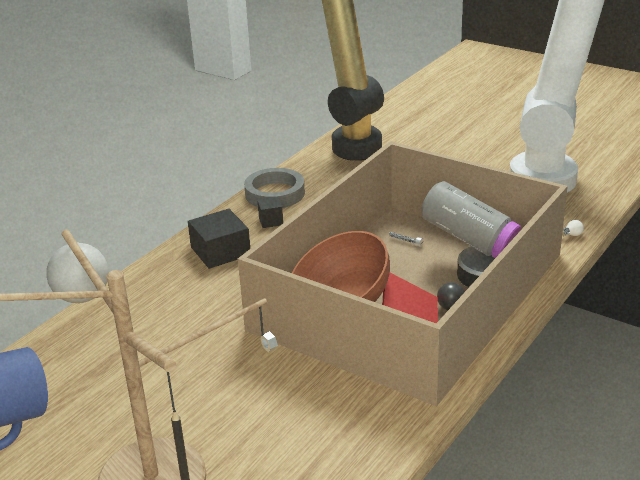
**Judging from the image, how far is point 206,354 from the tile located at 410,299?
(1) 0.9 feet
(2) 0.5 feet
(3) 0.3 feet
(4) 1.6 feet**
1

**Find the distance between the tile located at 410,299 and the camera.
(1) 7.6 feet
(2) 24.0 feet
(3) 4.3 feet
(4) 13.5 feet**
3

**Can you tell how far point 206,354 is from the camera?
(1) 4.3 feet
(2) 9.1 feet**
1

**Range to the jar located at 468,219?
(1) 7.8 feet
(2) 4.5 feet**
2

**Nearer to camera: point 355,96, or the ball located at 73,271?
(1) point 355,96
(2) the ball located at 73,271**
2

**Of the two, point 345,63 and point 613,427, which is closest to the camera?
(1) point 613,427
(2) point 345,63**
2

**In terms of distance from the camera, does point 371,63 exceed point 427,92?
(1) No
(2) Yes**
2

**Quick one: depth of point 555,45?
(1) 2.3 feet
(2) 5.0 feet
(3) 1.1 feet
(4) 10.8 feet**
2

